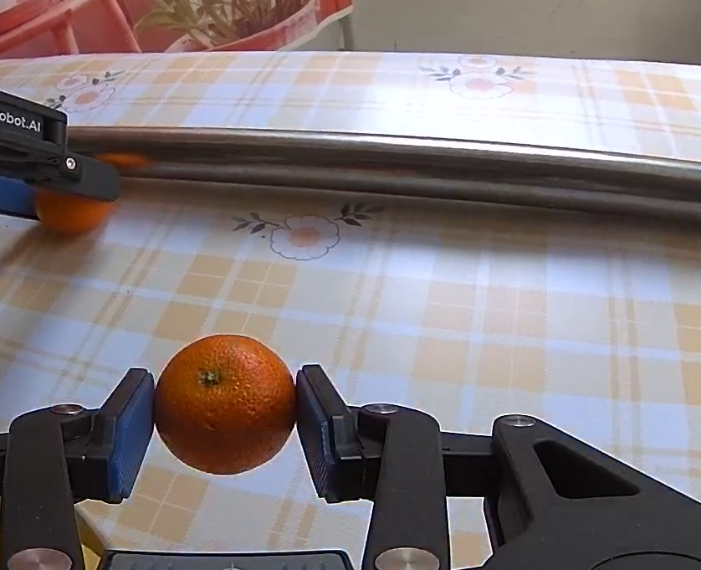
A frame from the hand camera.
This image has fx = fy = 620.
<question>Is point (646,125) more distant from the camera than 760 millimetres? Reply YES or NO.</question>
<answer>NO</answer>
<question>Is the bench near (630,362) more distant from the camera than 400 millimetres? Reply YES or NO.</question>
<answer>NO</answer>
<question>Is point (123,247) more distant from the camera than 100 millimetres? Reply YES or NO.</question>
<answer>YES</answer>
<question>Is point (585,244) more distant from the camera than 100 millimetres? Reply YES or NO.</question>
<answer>YES</answer>
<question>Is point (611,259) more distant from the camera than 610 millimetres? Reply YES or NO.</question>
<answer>NO</answer>
